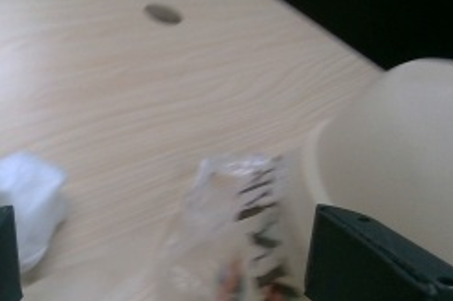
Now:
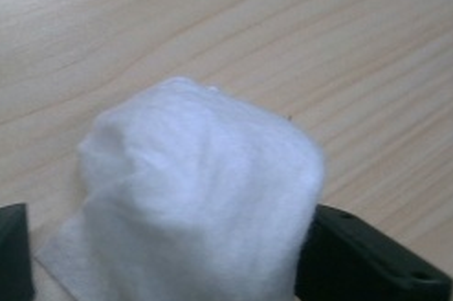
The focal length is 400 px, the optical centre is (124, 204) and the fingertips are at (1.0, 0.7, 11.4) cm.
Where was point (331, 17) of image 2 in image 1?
[118, 137]
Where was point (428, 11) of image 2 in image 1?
[169, 138]
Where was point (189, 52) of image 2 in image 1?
[42, 148]
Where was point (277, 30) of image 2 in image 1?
[89, 141]
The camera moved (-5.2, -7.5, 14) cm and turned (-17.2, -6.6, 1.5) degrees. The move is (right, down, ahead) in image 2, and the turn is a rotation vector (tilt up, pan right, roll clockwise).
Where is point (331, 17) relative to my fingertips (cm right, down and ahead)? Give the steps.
Same point in image 1: (118, 137)
Lens distortion: small
Corrected for the turn = (118, 137) rotated by (17.2, 6.6, -1.5) degrees = (163, 1)
Shift in x = 163 - 331 = -168 px
Pixels from centre = 163 - 124 = 39 px
Depth = (focal length · move right - pixels from centre · move ahead) / shift = (400 · (-5.2) - 39 · 14) / (-168) = (-2080 - 546) / (-168) = -2626 / (-168) = 15.6 cm
Right of the camera = (x - centre x) · depth / focal length = (331 - 124) · 15.6 / 400 = 8.1 cm
Down from the camera = (y - centre y) · depth / focal length = (17 - 204) · 15.6 / 400 = -7.3 cm
From the fingertips = (right, down, depth) - fingertips = (8.1, -7.3, 15.6) - (1.0, 0.7, 11.4) = (7.1, -8.0, 4.2) cm
If I closed now, would that point be between the fingertips? no
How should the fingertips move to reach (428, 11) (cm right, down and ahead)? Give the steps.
Same point in image 1: (169, 138)
Lens distortion: small
Corrected for the turn = (169, 138) rotated by (17.2, 6.6, -1.5) degrees = (220, -1)
Shift in x = 220 - 428 = -208 px
Pixels from centre = 220 - 124 = 96 px
Depth = (focal length · move right - pixels from centre · move ahead) / shift = (400 · (-5.2) - 96 · 14) / (-208) = (-2080 - 1344) / (-208) = -3424 / (-208) = 16.5 cm
Right of the camera ≈ 12.7 cm
Down from the camera ≈ -8.0 cm
From the fingertips = (right, down, depth) - fingertips = (12.7, -8.0, 16.5) - (1.0, 0.7, 11.4) = (11.7, -8.7, 5.1) cm
If I closed now, would that point be between the fingertips? no
